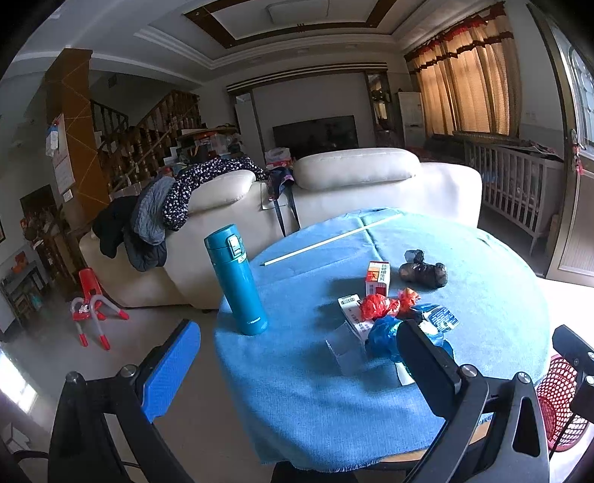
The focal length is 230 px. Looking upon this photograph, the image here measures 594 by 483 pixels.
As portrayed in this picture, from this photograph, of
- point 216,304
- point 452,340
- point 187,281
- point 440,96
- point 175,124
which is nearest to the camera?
point 452,340

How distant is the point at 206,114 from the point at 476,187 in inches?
203.10

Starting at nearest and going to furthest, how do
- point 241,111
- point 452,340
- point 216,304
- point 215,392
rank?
point 452,340 → point 215,392 → point 216,304 → point 241,111

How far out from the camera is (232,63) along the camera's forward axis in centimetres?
344.5

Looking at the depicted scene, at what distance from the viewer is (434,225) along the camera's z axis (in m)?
0.722

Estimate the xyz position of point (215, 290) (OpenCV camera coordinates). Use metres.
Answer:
(-0.457, 0.269, 1.215)

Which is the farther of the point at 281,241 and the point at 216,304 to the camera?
the point at 216,304

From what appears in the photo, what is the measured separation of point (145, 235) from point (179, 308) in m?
0.852

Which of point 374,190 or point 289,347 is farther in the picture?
point 374,190

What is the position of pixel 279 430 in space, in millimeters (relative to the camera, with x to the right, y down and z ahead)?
(-25, 265, 247)

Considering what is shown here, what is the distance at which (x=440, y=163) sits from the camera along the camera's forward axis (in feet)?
2.860

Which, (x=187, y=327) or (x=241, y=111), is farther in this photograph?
(x=241, y=111)

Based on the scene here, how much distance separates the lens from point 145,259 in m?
1.002

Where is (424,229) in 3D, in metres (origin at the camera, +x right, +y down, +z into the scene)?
(0.439, -0.048, 0.710)

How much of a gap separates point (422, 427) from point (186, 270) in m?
1.218

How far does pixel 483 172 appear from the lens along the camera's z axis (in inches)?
69.91

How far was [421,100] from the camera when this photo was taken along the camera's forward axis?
11.374 feet

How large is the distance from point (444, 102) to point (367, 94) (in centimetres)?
170.0

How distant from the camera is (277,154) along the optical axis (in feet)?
10.226

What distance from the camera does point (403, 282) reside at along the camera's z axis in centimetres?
49.4

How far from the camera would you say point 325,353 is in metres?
0.366

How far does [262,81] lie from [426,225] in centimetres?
469.5

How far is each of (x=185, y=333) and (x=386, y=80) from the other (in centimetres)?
535.5
